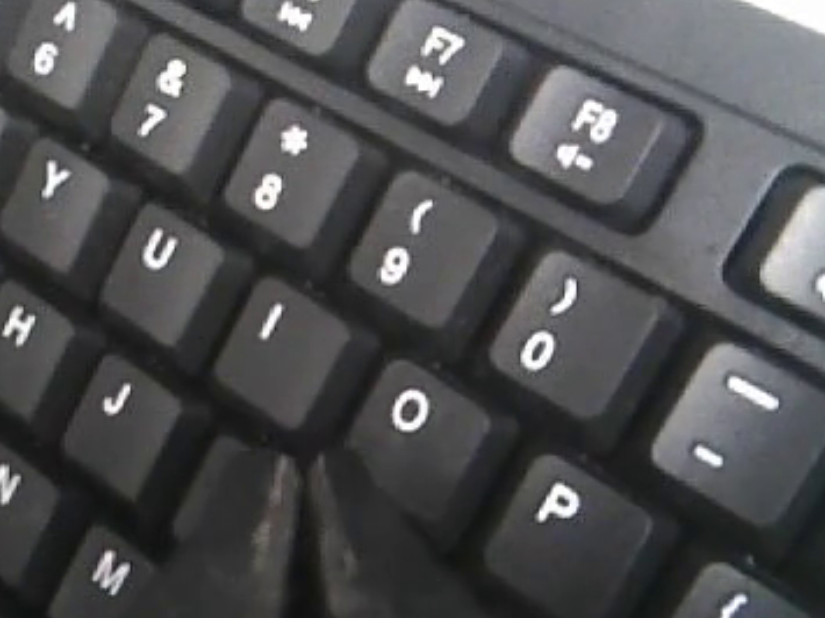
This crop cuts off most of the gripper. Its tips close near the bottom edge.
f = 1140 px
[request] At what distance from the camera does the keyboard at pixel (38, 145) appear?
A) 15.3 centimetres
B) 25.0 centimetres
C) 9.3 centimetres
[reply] A
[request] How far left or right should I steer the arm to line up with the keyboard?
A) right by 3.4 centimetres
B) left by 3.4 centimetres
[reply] B
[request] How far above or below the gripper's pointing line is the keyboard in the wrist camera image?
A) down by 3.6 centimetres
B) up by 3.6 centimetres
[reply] B
